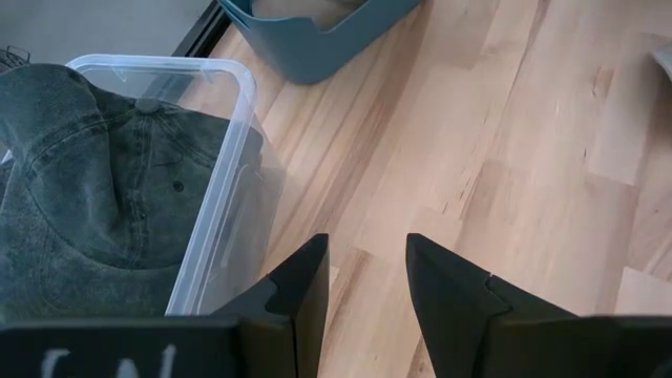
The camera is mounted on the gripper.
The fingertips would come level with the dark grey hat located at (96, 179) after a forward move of 11.3 cm.
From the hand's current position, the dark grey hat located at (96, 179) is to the left.
